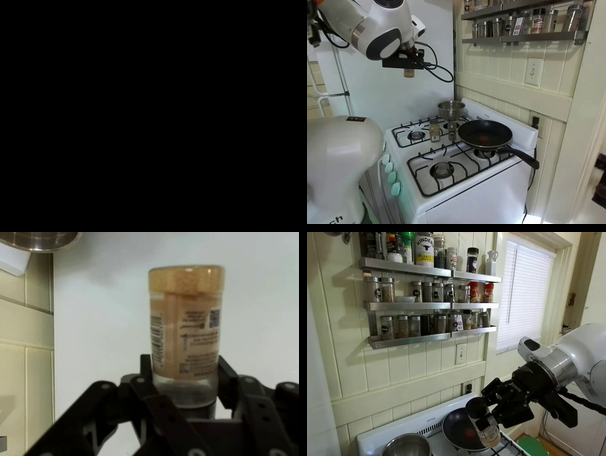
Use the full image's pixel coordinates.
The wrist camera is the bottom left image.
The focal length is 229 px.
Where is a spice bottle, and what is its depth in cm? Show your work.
Pixel: (186, 331)
Opposite edges: (186, 265), (186, 408)
Size in the image = 408 − 265 = 143 px
Real size ≈ 8.0 cm
Distance = focal length × real size / size in the image = 229 × 8.0 / 143 = 12.8 cm
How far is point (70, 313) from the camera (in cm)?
58.4
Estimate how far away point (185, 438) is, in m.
0.075
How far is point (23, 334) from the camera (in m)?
0.575
